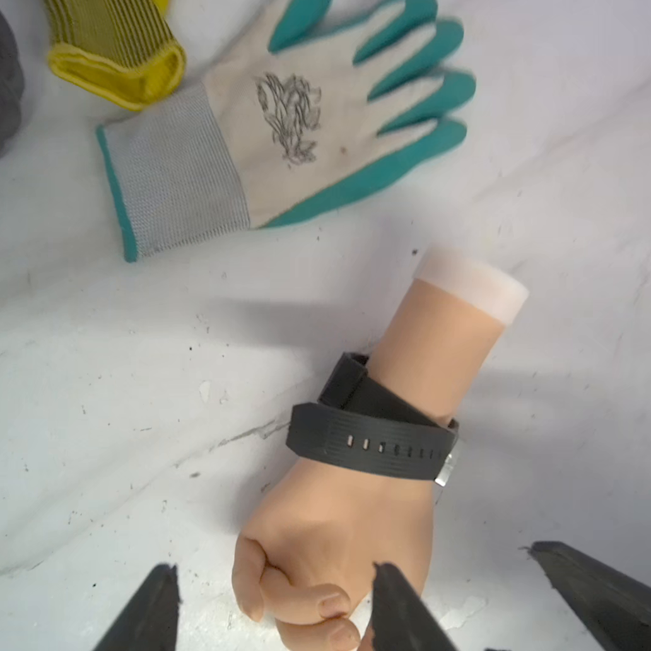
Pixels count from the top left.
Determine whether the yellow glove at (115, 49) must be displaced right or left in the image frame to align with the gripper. right
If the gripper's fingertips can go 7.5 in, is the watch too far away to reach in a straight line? No
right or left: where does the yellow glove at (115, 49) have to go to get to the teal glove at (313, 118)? right
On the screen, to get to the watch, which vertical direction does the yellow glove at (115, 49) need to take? down
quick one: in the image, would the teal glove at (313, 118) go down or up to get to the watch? down
